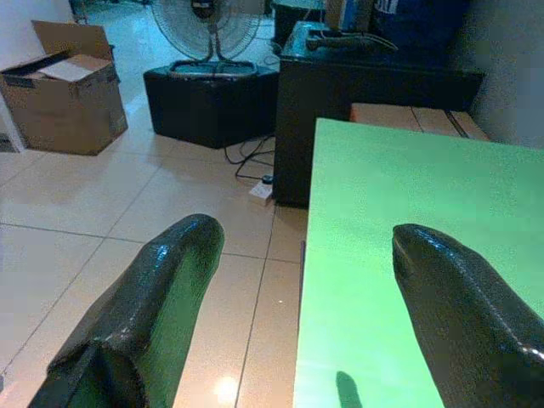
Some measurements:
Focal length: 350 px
Checking point column 347, row 112 against point column 334, row 15, the one with less depth is point column 347, row 112.
The distance between the lens and point column 99, row 65 is 131.8 cm.
Depth-wise, of point column 325, row 86 and point column 195, row 223, the nearer is point column 195, row 223.
From point column 350, row 33 to point column 195, row 223 it is 117.2 cm.
By my estimate, point column 40, row 319 is 84.7 cm from the camera.
The photo places point column 350, row 33 at a depth of 109.2 cm.
